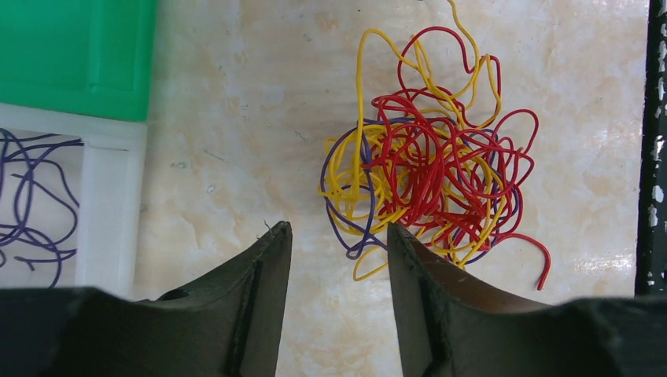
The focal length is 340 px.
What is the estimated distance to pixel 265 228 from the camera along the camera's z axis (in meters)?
0.229

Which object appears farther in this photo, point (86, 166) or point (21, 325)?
point (86, 166)

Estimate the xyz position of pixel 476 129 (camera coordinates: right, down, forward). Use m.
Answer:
(0.082, -0.036, 0.203)

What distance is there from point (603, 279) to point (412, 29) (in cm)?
22.1

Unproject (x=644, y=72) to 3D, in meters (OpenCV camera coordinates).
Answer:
(0.201, -0.076, 0.221)

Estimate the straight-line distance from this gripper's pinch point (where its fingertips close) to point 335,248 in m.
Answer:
0.086

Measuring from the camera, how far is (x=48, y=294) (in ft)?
0.116

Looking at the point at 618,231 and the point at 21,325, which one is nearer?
the point at 21,325

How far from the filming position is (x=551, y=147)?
227 millimetres

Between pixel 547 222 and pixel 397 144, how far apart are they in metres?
0.128

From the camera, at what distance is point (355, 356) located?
0.798ft

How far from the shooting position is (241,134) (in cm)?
22.1

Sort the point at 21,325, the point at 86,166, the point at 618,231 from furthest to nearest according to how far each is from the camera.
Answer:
1. the point at 618,231
2. the point at 86,166
3. the point at 21,325

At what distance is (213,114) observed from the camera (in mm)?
218

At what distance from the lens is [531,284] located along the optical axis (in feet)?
0.786

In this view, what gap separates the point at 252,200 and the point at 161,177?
62mm

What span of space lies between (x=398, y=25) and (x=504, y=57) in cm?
7.2

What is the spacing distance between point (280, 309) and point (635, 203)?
25.5cm

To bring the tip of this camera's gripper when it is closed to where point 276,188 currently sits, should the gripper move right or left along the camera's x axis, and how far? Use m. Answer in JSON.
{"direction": "left", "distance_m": 0.042}

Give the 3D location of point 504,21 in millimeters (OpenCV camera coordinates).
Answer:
(106, -107, 215)

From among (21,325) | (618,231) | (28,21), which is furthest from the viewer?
(618,231)

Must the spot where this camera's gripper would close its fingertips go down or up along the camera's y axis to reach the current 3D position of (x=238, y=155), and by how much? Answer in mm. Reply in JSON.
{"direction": "up", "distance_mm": 41}

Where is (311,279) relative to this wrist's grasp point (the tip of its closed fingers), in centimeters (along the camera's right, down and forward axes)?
(-1.9, 4.3, 8.5)

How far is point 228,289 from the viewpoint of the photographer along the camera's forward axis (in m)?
0.080

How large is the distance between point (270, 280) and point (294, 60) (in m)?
0.156

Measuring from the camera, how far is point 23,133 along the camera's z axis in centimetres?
21.2

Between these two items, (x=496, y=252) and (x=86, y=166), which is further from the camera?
(x=496, y=252)
